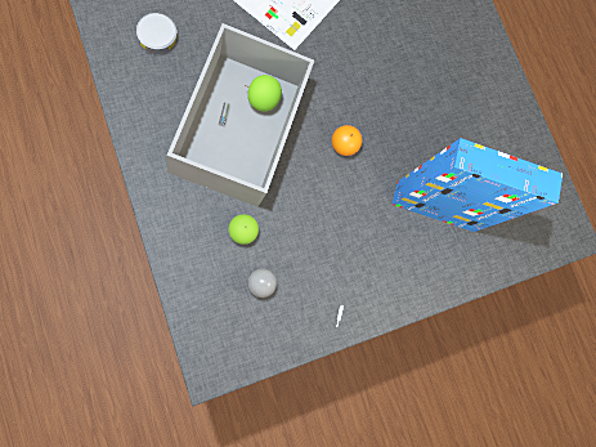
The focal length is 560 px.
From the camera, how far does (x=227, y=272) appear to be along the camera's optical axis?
1.144 m

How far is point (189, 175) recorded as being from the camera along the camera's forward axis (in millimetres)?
1124

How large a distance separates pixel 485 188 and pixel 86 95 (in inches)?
53.40

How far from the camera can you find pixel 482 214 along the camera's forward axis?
115.4cm

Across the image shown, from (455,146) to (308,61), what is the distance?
1.149ft

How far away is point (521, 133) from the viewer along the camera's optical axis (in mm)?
1352

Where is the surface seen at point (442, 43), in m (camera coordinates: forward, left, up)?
(1.355, -0.345, 0.433)

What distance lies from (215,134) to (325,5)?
417mm

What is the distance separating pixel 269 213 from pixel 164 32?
1.459ft

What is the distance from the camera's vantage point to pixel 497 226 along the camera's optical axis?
129.1cm

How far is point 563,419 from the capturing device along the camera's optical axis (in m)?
1.958

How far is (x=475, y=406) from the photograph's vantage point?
190.2 cm

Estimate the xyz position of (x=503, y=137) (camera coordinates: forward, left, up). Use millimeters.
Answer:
(1340, -482, 203)

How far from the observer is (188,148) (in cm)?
117.2

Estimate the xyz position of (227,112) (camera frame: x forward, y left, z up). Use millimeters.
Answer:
(1193, 152, 237)

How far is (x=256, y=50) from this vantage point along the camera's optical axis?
3.813ft

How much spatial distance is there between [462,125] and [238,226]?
0.590 m
